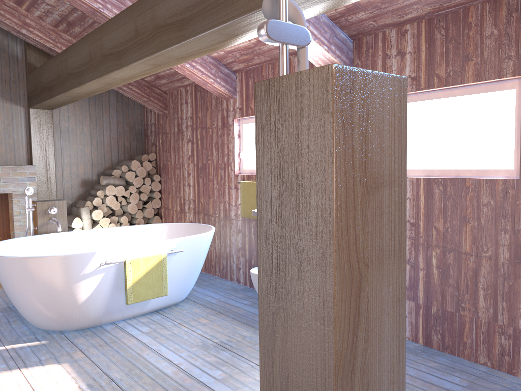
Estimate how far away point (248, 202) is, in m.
4.40
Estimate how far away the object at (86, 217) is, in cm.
554.6
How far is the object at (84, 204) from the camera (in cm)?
573.5
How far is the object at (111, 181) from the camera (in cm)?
581.2
